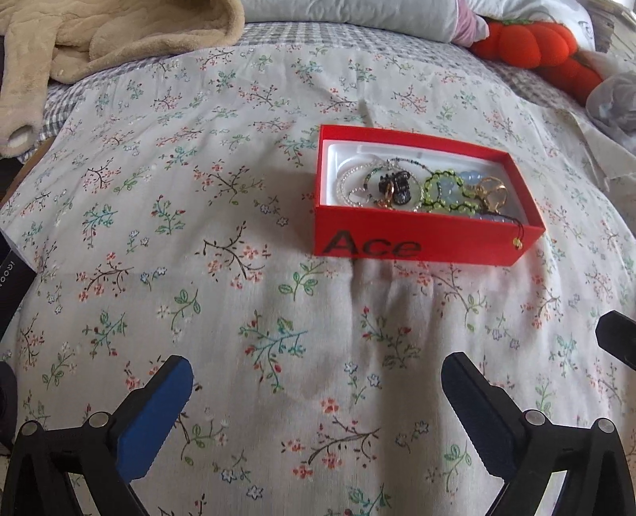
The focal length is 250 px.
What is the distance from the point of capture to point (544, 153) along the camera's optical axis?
1.149 ft

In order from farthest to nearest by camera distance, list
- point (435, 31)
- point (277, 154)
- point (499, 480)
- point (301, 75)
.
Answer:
1. point (435, 31)
2. point (301, 75)
3. point (277, 154)
4. point (499, 480)

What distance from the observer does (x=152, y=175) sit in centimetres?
26.3

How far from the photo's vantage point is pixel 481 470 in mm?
133

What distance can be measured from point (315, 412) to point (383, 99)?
41.0 cm

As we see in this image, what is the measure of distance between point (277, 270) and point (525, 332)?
20.5 cm

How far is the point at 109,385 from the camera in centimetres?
15.7

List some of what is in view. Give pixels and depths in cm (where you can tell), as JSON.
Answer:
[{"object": "red box", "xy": [421, 242], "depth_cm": 20.3}, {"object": "gold charm", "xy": [493, 195], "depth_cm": 20.9}, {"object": "green bead bracelet", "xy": [441, 191]}]

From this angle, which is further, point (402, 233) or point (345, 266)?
point (345, 266)

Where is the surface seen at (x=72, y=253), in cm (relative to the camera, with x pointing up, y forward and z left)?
(1.4, 21.1, 24.3)

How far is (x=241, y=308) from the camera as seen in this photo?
0.655 feet

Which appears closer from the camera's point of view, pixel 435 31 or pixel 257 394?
pixel 257 394

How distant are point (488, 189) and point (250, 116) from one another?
0.30 meters

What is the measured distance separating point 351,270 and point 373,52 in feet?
1.32

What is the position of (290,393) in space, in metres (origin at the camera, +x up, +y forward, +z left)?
(-0.080, 0.172, 0.018)

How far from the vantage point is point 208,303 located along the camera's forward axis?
199 millimetres

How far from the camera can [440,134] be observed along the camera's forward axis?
328 millimetres

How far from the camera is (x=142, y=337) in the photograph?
0.591 feet
